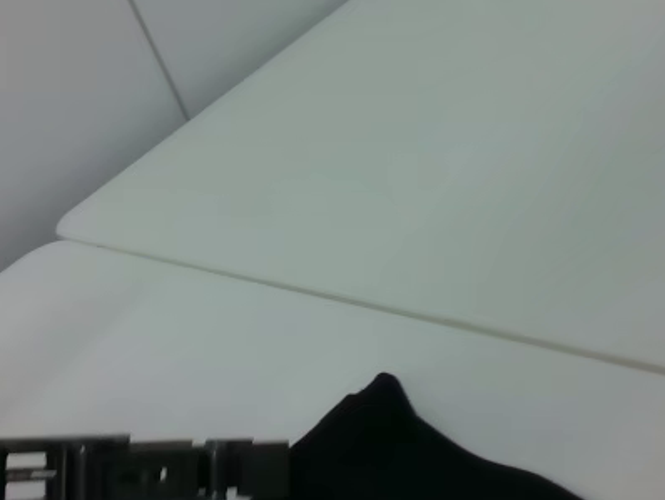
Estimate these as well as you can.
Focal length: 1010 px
Looking at this photo, would you say the spot at pixel (617, 84) is nearer to the camera than the spot at pixel (513, 0)? (yes/no)
Answer:
yes
How far from the spot at pixel (189, 250) is the spot at pixel (348, 450), in centimeters? Reply in plain English.
Answer:
27.6 cm or so.
How far off is the spot at pixel (244, 470) from whoever took this picture, in centimeters? Reply in plain English.
Answer:
41.7 cm.
Range to the spot at pixel (154, 229), in centimeters? Reply in plain English.
Answer:
Roughly 73.5 cm.
